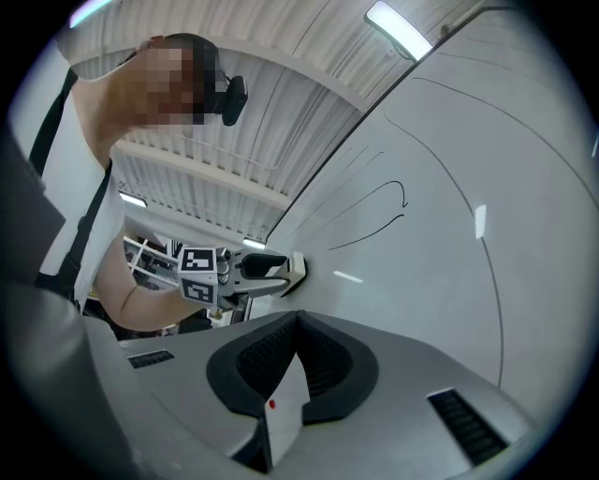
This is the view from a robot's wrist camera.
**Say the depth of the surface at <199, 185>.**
2.09 m.

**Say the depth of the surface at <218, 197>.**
2.35 m.

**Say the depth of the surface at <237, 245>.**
3.54 m.

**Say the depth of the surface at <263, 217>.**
2.76 m.

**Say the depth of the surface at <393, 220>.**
0.15 m.

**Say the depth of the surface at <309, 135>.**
1.35 m.

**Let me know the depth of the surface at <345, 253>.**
0.20 m.

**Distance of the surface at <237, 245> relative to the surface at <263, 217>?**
1.36 m.

